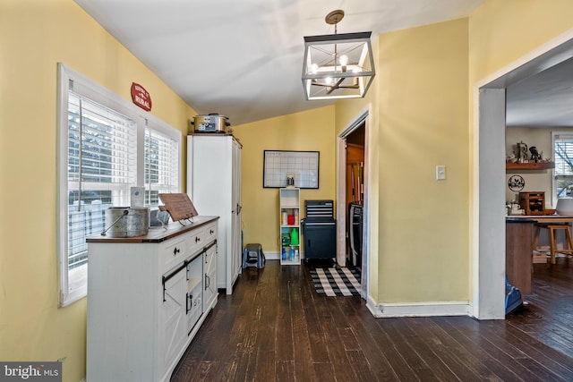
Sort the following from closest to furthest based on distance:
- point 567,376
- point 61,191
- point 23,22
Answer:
point 23,22 → point 61,191 → point 567,376

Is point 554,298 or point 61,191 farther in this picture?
point 554,298

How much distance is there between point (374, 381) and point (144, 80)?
2.83 meters

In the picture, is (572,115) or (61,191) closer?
(61,191)

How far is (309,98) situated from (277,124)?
8.93ft

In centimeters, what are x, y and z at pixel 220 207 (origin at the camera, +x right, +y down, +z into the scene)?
(-77, 19, 305)

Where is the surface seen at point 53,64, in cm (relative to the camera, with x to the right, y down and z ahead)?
(-120, -65, 134)

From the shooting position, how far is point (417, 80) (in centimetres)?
247

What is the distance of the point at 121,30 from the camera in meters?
1.74

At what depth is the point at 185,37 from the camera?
6.23ft

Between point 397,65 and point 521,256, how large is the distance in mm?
2403

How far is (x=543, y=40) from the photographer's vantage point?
1719 mm

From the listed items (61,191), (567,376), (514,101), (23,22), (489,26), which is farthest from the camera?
(514,101)

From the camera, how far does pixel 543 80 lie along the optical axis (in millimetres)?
2906

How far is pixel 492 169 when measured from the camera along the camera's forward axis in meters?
2.39

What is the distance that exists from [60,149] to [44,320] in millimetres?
869

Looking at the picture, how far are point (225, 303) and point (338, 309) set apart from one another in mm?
1184

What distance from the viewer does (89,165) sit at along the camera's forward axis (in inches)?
64.5

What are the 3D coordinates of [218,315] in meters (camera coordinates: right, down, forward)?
(-0.65, 1.19, 2.50)

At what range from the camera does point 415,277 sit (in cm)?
249

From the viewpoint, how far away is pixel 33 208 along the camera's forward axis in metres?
1.25

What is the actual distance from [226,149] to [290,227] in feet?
5.92

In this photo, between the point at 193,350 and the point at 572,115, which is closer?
the point at 193,350
